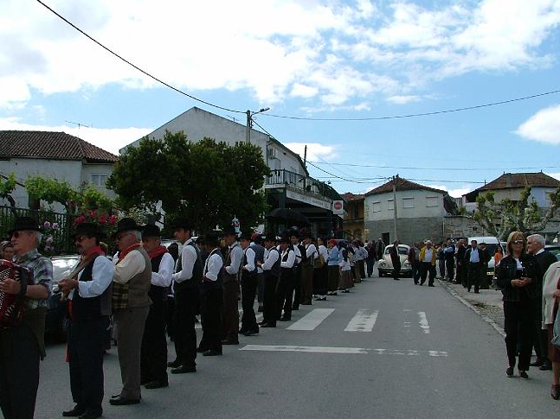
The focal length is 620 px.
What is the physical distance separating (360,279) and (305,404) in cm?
2145

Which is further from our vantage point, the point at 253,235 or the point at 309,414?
the point at 253,235

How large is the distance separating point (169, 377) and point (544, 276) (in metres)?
4.64

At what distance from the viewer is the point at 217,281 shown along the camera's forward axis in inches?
361

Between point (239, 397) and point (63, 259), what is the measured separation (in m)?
6.00

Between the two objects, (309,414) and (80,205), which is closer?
(309,414)

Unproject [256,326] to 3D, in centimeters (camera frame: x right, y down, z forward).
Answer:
(-43, 216, 1136)

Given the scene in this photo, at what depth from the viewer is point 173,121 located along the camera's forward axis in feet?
153

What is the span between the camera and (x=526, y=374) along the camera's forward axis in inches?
312

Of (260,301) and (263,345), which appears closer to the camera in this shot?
(263,345)

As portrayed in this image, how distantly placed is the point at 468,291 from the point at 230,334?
13.9 m

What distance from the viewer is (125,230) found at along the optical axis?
631 centimetres

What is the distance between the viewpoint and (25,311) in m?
4.93

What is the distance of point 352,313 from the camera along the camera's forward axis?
1510 centimetres

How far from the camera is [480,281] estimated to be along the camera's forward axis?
22732 mm

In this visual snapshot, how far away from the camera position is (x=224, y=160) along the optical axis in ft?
92.5

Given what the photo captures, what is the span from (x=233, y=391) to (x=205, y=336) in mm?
2487

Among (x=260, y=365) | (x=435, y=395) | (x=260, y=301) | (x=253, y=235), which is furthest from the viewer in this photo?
(x=260, y=301)

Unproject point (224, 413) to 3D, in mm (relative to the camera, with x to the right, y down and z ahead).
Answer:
(-543, 2004, 6061)

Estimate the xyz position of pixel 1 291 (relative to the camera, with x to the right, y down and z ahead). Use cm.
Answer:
(-210, 62, 468)

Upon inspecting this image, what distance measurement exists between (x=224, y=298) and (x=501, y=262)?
14.7 feet

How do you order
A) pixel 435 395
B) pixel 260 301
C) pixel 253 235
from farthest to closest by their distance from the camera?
1. pixel 260 301
2. pixel 253 235
3. pixel 435 395

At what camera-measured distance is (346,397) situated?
22.0ft
